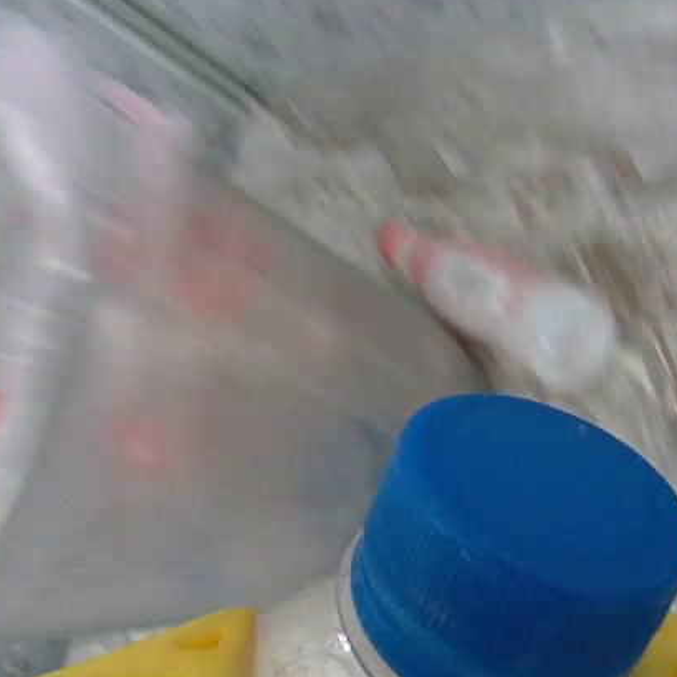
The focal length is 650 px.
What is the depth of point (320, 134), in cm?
63.1
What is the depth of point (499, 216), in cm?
46.0
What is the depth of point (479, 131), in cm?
49.4
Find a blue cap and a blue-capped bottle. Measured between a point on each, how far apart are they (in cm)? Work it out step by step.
Blue cap: at (523, 555), depth: about 5.8 cm
Blue-capped bottle: at (479, 633), depth: about 5.8 cm
Difference across the image: about 0.8 cm
Depth difference = 5.8 - 5.8 = 0.0 cm
Straight-line distance = sqrt(difference across the image^2 + depth difference^2) = sqrt(0.8^2 + 0.0^2) = 0.8 cm
